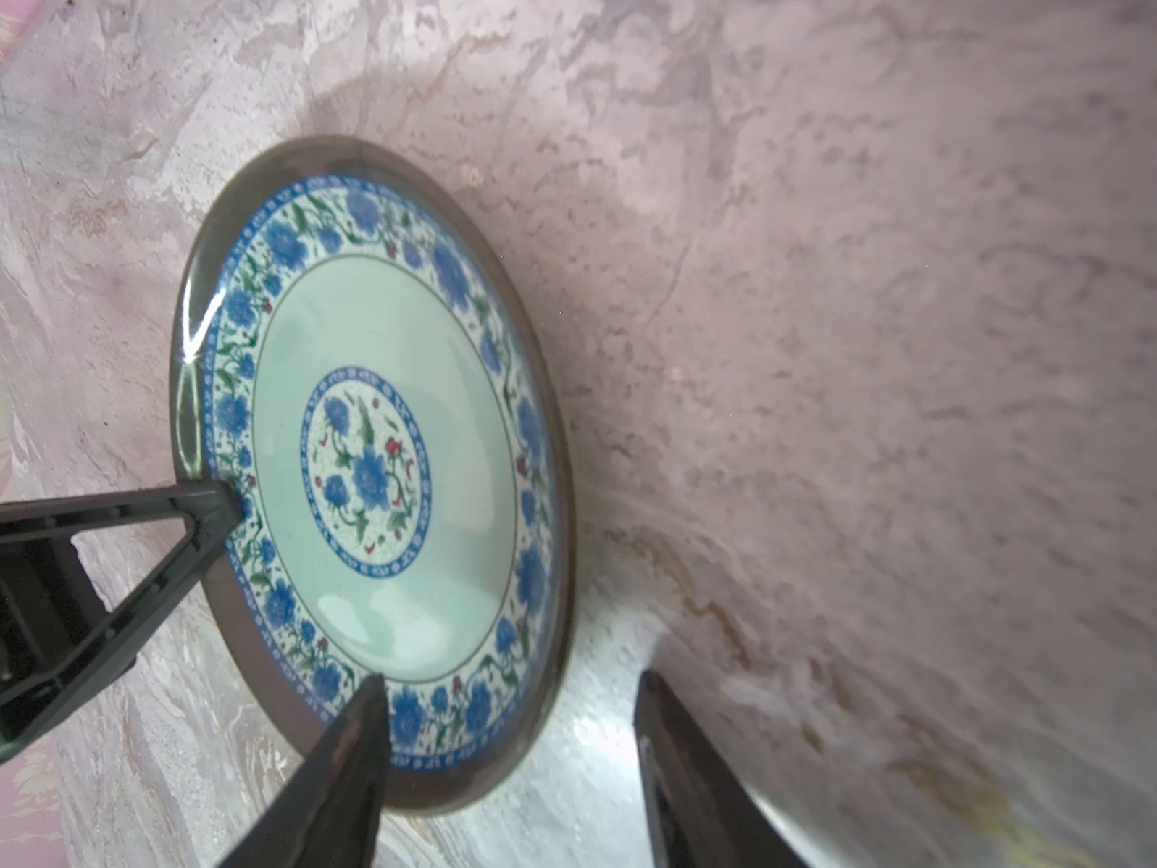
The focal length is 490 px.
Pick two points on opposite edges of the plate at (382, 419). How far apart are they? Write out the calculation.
True size ≈ 14.5 cm
Opposite edges: (297, 141), (453, 806)
Size in the image = √((453 − 297)² + (806 − 141)²) = 683 px
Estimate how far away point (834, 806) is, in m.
0.080
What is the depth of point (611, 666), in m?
0.100
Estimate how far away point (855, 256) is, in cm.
7.1
